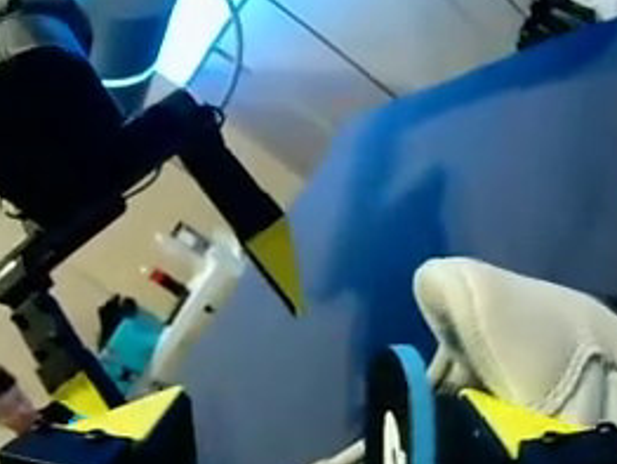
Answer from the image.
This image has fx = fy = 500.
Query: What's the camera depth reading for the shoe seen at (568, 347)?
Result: 114 mm.
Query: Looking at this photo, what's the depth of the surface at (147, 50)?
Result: 357 mm.
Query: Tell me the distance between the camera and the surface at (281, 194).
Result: 2219 mm.
